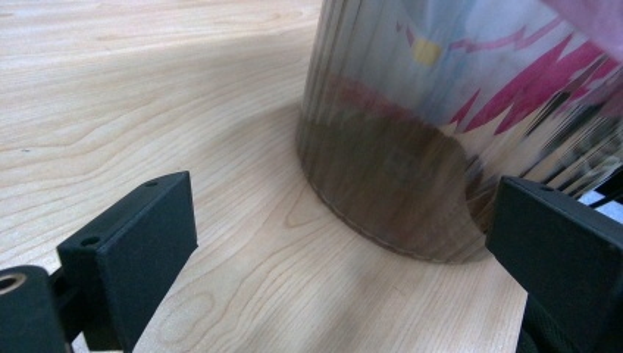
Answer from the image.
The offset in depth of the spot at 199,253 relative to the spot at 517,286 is -36 millimetres.
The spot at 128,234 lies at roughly 66 millimetres from the camera.
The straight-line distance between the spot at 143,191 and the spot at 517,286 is 205 millimetres.
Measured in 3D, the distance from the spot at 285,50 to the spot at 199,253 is 244 millimetres.
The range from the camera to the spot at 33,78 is 204 millimetres.
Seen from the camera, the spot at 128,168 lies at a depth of 175 millimetres.
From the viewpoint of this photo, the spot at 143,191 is 82 millimetres away.
